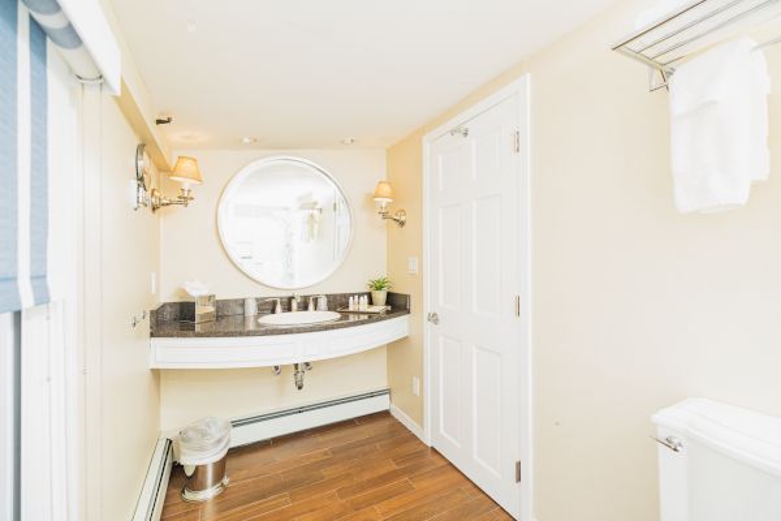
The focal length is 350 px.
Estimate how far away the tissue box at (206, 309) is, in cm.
230.1
